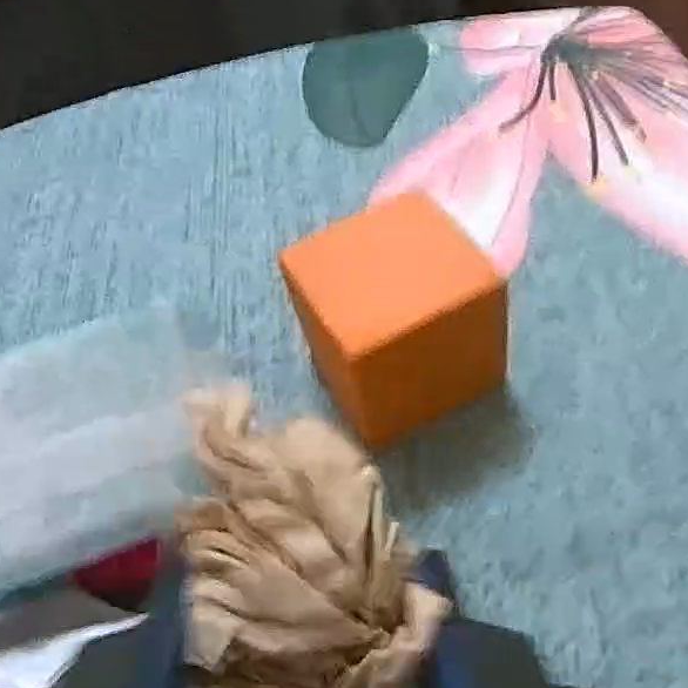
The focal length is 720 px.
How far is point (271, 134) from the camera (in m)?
0.23
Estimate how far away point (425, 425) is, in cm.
15.6
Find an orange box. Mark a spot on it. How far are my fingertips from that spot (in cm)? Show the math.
Where the fingertips would meet: pixel (315, 591), depth ~ 12.9 cm
Orange box: pixel (399, 303), depth ~ 13.3 cm
Ahead = object depth - fingertip depth = 13.3 - 12.9 = 0.4 cm
Right of the fingertips ~ 1.6 cm
Down from the fingertips ~ -5.3 cm
Total distance = sqrt(ahead**2 + right**2 + down**2) = sqrt(0.4**2 + 1.6**2 + (-5.3)**2) = 5.6 cm
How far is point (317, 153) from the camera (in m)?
0.21
